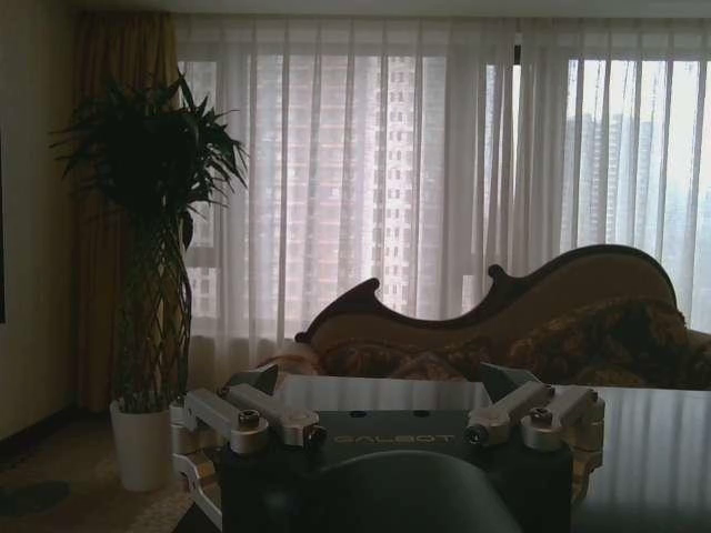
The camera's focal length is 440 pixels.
Depth check: which is nearer the camera, the potted plant located at (x=150, y=254) or the spot at (x=401, y=265)? potted plant located at (x=150, y=254)
Estimate, in the real 3D scene, the distance from the sofa located at (x=523, y=333) to the potted plant located at (x=150, y=254). Report lengths in meters. Digits only. 1.59
Is the spot at (x=110, y=51) further away from the camera than the spot at (x=561, y=318)? (yes/no) yes
Looking at this photo, what's the depth of the sofa located at (x=523, y=333) (meters)? Digits only. 1.80
does the spot at (x=26, y=209) sit further than 4 metres away from the lens
(yes/no) no
Find out if the spot at (x=231, y=116) is farther than 6.2 metres from the camera
(yes/no) no
